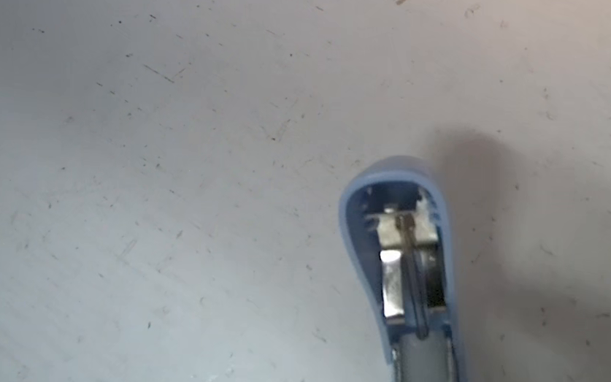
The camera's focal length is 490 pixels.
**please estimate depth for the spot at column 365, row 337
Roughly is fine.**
~17 centimeters

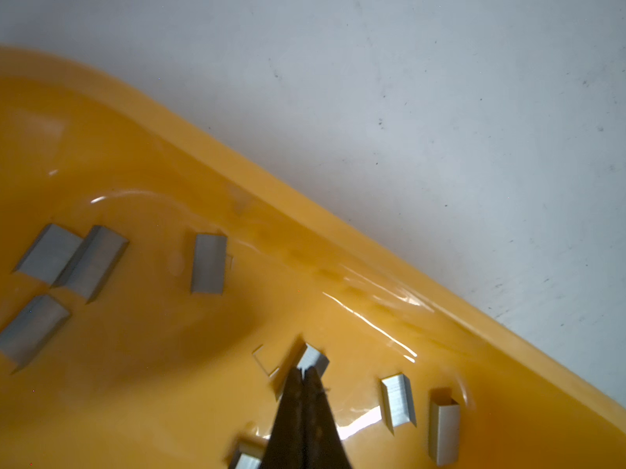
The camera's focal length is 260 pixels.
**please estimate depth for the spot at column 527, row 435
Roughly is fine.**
~12 centimeters

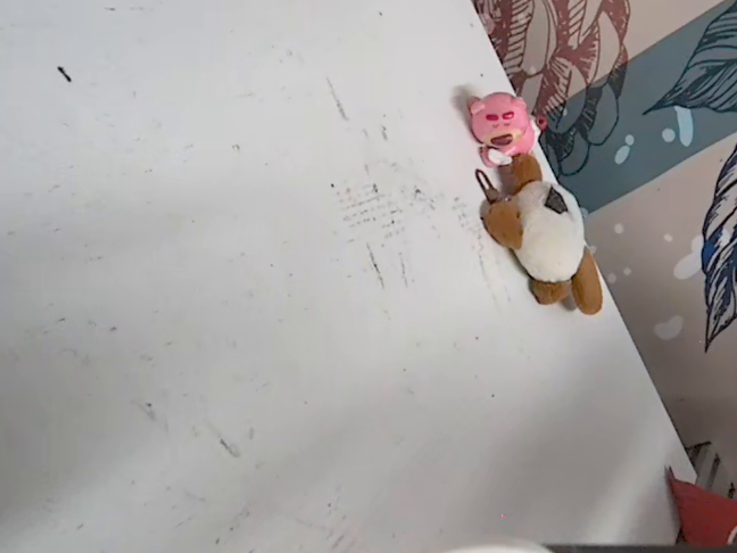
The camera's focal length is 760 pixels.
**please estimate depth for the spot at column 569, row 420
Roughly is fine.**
~46 centimeters

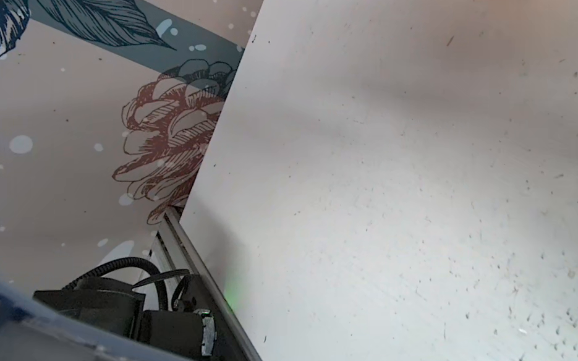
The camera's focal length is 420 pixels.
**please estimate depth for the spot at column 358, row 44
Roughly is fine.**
~39 centimeters

